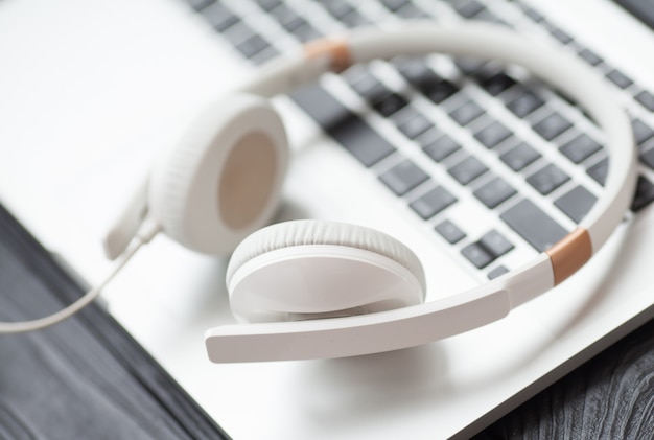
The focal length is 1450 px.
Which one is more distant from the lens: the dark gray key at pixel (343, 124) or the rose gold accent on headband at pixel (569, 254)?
The dark gray key
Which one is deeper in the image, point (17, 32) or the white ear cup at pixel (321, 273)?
Point (17, 32)
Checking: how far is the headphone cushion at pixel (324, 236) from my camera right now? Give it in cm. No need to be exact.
51 centimetres
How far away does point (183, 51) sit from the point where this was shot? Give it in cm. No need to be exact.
71 centimetres
